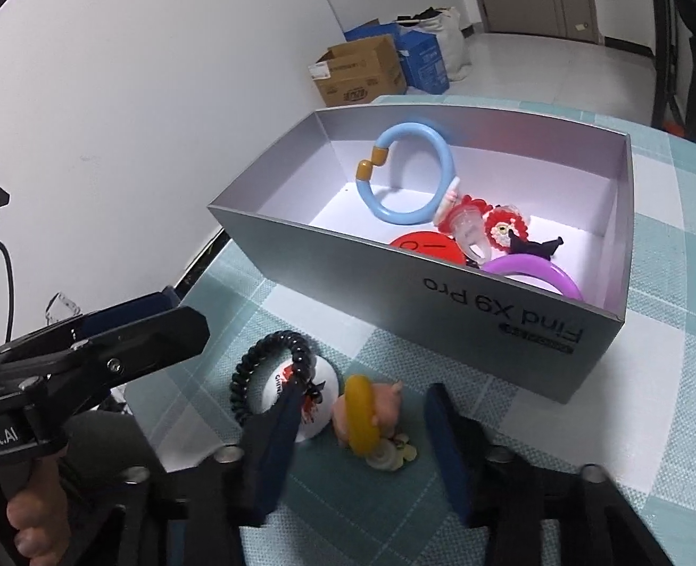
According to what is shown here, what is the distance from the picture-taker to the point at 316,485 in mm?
116

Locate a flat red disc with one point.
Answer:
(423, 249)

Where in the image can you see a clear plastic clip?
[471, 233]

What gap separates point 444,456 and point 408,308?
5.3 centimetres

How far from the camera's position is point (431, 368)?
0.433ft

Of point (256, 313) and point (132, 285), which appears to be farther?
point (132, 285)

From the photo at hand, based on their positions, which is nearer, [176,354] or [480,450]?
[480,450]

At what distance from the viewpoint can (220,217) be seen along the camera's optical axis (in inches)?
6.35

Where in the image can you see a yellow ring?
[361,418]

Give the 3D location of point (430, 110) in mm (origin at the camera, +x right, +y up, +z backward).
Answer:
(41, 90, -149)

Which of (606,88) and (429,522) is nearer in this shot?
(429,522)

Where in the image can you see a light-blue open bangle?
[412, 175]

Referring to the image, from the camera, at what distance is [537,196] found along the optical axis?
0.480 ft

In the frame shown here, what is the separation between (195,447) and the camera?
0.148m

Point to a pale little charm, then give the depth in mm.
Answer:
(391, 454), 105 mm

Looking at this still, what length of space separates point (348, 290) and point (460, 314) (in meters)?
0.053

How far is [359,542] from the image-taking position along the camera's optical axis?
0.314 ft

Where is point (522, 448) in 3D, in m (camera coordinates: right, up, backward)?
(0.064, -0.060, -0.097)

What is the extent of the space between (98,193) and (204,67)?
467 millimetres

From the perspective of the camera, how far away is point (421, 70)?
1061mm

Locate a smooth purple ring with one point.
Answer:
(542, 273)

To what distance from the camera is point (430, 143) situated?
0.519 ft

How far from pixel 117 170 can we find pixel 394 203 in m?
0.859
